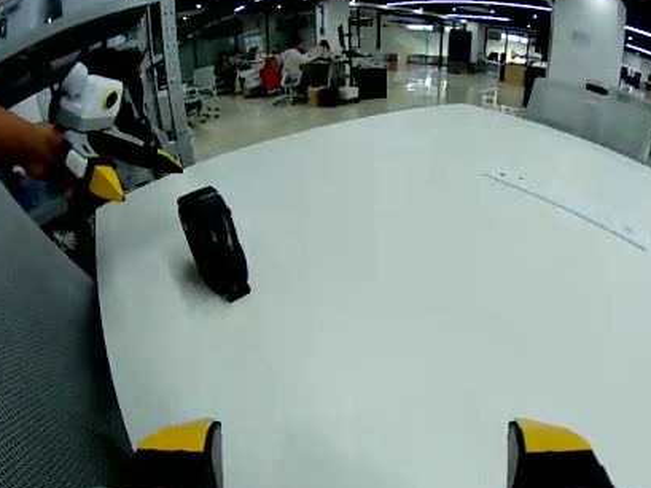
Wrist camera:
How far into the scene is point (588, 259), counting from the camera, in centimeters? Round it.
Looks like 31 cm.

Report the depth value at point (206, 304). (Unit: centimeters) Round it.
Point (206, 304) sits about 30 cm away.

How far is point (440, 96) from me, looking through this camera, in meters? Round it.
Its depth is about 4.43 m.

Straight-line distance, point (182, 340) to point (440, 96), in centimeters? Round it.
~507 cm

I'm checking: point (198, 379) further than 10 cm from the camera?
yes

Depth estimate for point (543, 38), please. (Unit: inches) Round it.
Looks like 160 in.

